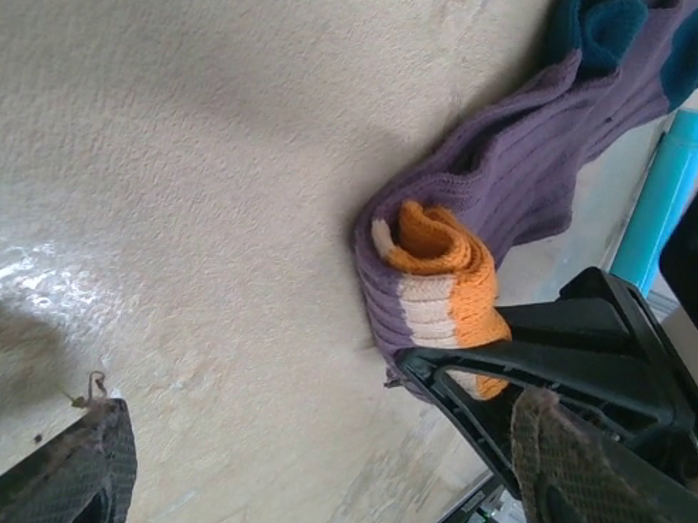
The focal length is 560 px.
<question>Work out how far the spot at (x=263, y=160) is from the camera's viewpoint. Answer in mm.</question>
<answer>The spot at (x=263, y=160) sits about 111 mm away.</answer>
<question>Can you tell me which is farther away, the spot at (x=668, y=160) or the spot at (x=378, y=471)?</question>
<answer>That would be the spot at (x=668, y=160).</answer>
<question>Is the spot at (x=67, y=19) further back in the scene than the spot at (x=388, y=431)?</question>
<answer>No</answer>
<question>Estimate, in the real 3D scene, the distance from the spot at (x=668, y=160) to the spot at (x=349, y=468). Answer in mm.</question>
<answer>My estimate is 366 mm.</answer>
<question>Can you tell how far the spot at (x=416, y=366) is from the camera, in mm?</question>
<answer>About 182 mm from the camera.</answer>
